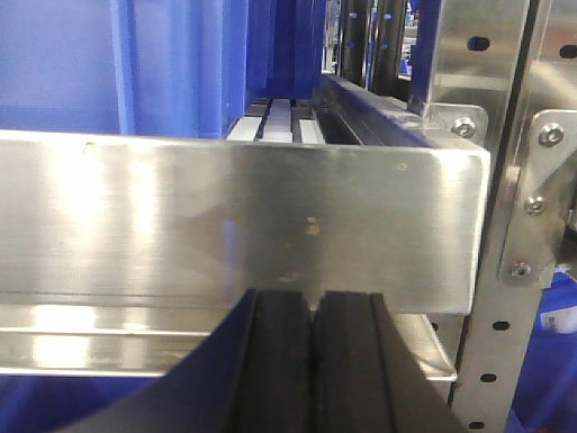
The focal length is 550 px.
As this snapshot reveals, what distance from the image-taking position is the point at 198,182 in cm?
21.4

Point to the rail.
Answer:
[214,218]

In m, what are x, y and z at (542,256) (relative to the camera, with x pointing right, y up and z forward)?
(0.172, -0.027, 0.374)

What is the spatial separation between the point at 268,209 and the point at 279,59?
0.529 metres

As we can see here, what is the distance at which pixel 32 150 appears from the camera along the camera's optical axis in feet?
0.689

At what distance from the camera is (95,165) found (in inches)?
8.39

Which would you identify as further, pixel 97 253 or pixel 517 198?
pixel 517 198

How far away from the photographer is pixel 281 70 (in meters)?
0.724

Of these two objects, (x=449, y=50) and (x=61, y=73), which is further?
(x=449, y=50)

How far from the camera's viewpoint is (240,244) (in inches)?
8.76

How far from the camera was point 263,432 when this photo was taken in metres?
0.071

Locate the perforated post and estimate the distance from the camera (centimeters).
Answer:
(505, 190), 35.9 centimeters

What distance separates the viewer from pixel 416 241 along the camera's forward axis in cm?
22.3

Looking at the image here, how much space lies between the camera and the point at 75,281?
0.226 m

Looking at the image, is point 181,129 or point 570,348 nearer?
point 181,129

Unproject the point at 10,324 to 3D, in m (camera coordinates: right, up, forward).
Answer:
(-0.112, -0.043, 0.229)

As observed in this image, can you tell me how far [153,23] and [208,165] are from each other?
2.57 inches

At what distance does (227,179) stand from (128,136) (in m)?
0.040

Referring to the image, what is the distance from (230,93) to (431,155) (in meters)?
0.110
